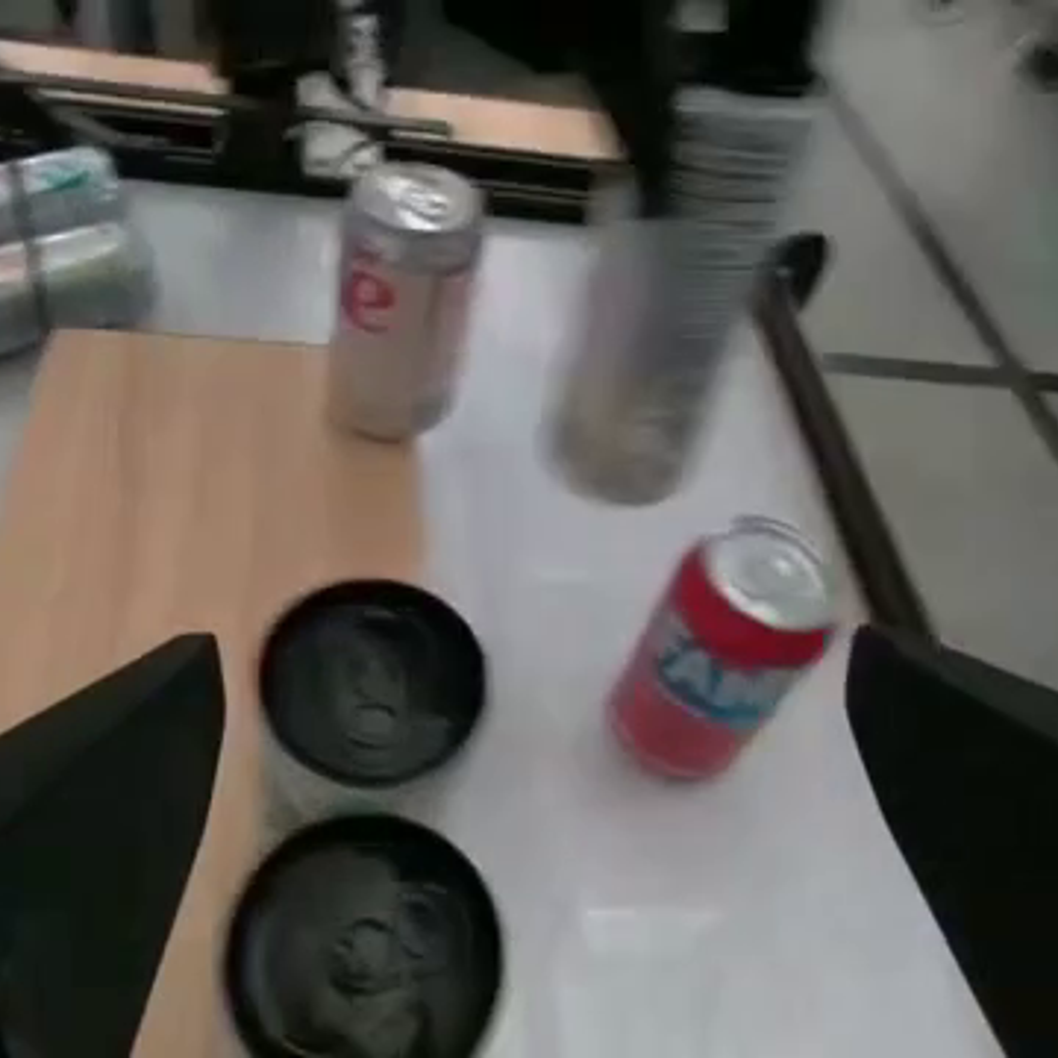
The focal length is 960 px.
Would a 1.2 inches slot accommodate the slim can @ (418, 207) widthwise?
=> No
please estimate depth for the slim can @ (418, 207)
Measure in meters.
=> 0.409 meters
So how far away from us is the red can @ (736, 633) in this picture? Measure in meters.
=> 0.353 meters
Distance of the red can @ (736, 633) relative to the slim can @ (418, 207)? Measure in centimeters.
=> 22.0 centimeters
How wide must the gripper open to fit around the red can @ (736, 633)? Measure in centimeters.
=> 5.6 centimeters
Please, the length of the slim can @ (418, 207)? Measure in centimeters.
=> 12.9 centimeters
